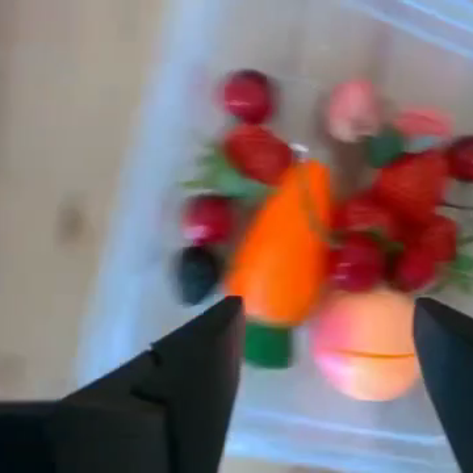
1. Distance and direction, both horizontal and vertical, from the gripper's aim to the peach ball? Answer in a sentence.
Aiming the tool tip at the peach ball without moving forward requires 2.0 centimetres right and 4.3 centimetres down.
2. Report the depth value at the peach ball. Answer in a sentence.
The peach ball has a depth from the camera of 17.2 centimetres.
